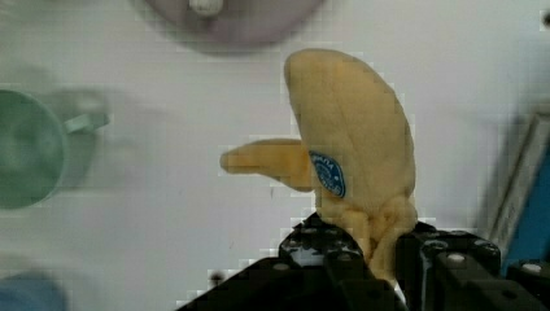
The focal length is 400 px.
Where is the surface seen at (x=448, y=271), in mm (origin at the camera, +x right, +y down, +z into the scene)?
(46, 33, 110)

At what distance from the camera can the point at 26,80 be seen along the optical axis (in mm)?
428

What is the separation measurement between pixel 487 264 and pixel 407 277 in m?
0.034

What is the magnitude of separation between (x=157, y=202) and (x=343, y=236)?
0.327 metres

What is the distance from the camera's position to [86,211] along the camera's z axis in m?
0.431

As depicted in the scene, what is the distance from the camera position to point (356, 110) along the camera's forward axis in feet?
0.499

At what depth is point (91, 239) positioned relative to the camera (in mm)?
431

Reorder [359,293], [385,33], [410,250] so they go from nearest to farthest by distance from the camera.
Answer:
1. [359,293]
2. [410,250]
3. [385,33]

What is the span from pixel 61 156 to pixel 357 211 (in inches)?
14.16

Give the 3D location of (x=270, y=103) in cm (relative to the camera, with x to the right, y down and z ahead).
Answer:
(-1.1, -5.0, 41.7)

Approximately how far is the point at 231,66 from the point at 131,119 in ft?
0.398

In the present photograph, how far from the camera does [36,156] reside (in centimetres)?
41.2

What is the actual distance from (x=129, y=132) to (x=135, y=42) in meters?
0.096

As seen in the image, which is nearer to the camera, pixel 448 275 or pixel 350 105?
pixel 448 275

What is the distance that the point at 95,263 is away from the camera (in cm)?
43.2

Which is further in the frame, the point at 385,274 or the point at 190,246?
the point at 190,246

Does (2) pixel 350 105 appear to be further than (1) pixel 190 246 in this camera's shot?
No

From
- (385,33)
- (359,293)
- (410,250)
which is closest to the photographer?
(359,293)

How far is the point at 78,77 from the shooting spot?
1.406 ft

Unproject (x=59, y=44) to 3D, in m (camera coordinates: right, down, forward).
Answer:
(-0.236, -0.114, 0.427)

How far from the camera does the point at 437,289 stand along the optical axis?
0.120 m

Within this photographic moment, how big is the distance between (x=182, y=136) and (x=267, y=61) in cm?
12.0

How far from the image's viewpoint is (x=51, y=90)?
42.8cm
